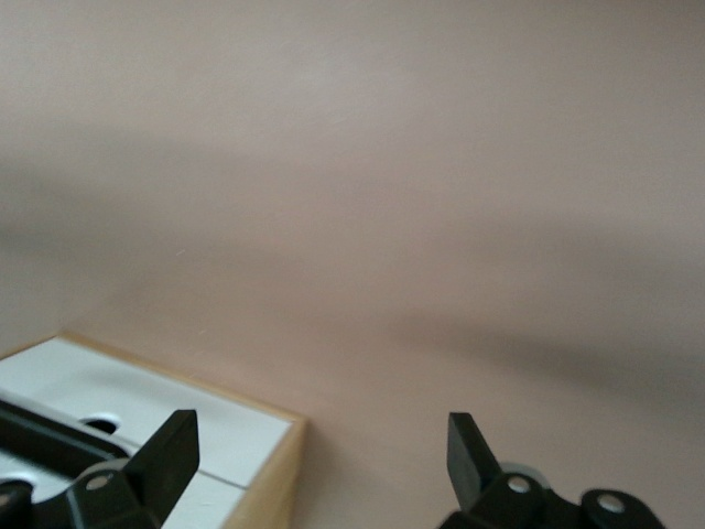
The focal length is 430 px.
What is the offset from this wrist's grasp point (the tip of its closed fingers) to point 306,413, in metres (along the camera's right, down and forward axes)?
(-0.042, 0.101, 0.298)

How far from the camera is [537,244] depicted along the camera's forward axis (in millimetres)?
358

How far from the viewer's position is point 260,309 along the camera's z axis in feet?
1.46

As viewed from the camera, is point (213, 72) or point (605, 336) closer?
point (605, 336)

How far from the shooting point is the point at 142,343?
1.633ft

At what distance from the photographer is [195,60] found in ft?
1.30

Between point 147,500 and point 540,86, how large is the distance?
35.7 centimetres

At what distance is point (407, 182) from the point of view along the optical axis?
374 millimetres

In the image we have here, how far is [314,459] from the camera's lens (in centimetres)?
47.4

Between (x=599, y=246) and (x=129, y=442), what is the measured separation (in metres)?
0.44

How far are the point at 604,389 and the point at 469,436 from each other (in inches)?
12.34

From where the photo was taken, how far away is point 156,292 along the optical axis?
47.4cm

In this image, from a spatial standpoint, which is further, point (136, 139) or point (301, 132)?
point (136, 139)

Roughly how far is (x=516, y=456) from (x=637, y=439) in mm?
106

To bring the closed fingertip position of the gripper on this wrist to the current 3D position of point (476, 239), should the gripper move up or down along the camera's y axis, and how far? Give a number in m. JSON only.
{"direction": "up", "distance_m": 0.083}

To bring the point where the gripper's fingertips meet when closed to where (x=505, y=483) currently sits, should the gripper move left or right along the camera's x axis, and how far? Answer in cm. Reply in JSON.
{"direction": "right", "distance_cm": 4.8}

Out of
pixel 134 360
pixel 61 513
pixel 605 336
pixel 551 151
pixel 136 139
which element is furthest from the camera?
pixel 134 360

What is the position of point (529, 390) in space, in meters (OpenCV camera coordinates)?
(0.160, 0.115, 0.391)

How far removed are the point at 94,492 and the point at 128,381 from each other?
422 millimetres

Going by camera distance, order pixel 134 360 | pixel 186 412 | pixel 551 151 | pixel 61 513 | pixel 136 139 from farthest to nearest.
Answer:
pixel 134 360 → pixel 136 139 → pixel 551 151 → pixel 186 412 → pixel 61 513

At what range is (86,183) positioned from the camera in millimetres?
463

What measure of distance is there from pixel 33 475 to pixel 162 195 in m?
0.27

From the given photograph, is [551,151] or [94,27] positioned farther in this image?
[94,27]

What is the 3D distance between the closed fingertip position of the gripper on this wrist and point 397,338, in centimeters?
25.4

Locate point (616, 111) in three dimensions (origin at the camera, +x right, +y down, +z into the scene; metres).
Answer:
(0.198, -0.117, 0.320)

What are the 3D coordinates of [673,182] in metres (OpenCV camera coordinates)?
(0.243, -0.064, 0.322)

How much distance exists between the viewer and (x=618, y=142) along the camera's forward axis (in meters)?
0.33
